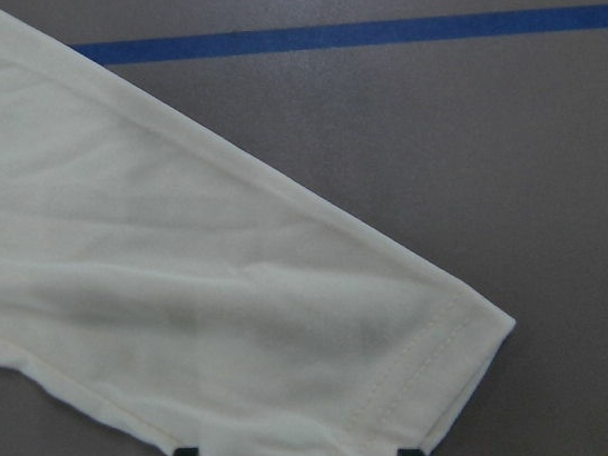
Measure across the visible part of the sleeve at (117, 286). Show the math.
Actual size ≈ 10.9 cm
Opposite edges: (54, 395), (209, 131)
Size in the image = √((209 − 54)² + (395 − 131)²) = 306 px
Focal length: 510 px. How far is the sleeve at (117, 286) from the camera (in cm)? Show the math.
Distance = focal length × actual size / size in the image = 510 × 10.9 / 306 = 18.2 cm
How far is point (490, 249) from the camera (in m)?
0.180
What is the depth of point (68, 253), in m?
0.189
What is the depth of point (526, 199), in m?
0.183
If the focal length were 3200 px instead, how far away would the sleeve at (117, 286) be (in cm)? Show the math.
Distance = focal length × actual size / size in the image = 3200 × 10.9 / 306 = 114.0 cm
